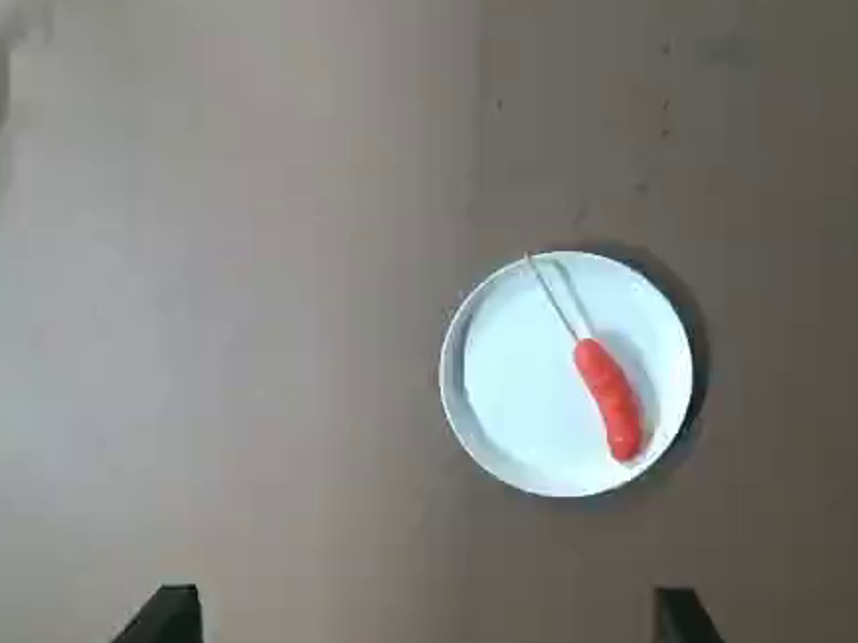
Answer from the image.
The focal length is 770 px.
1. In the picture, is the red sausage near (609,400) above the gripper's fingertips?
Yes.
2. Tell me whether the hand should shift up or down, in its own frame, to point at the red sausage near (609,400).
In the tool frame, pointing straight at the red sausage near (609,400) requires the gripper to move down.
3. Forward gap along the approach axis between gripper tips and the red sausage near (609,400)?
That'd be 39.0 centimeters.
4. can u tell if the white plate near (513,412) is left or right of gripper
Right, no doubt.
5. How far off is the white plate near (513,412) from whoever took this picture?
The white plate near (513,412) sits about 57.9 centimeters away.
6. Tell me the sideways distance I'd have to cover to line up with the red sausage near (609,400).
Approximately 10.3 centimeters right.
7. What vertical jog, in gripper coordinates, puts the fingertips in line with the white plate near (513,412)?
The up/down move of the end effector in its own frame that lines it up with the white plate near (513,412) is 6.0 centimeters down.
